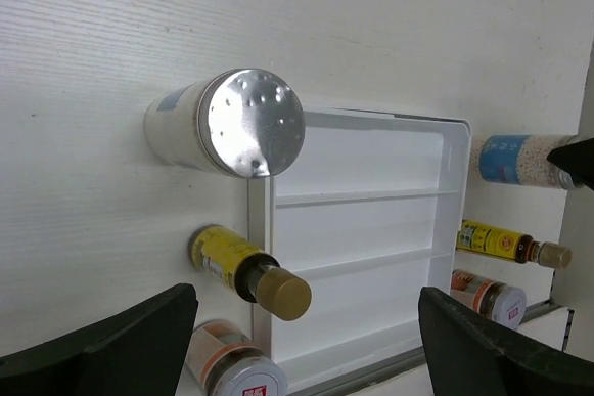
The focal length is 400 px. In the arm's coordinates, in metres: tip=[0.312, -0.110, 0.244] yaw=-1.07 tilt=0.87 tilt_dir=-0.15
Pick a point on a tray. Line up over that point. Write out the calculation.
Tray: pixel (358, 205)
Where the gripper would land: (152, 218)
Gap right in the picture ~ 0.217 m
Gap up in the picture ~ -0.004 m
Picture right, in the arm's axes = (cos(yaw), sin(yaw)) = (cos(-1.07), sin(-1.07)) = (0.480, -0.877)
Picture up, in the arm's axes = (-sin(yaw), cos(yaw)) = (0.877, 0.480)
Move = gap right * picture right + gap up * picture up = 0.217 * (0.480, -0.877) + (-0.004) * (0.877, 0.480) = (0.101, -0.192) m
Target = tip + move = (0.312, -0.110) + (0.101, -0.192) = (0.413, -0.302) m
Distance to move = sqrt(0.101**2 + (-0.192)**2) = 0.217 m
Lined up to begin with (within 0.02 m)? 0.217 >= 0.02, so no
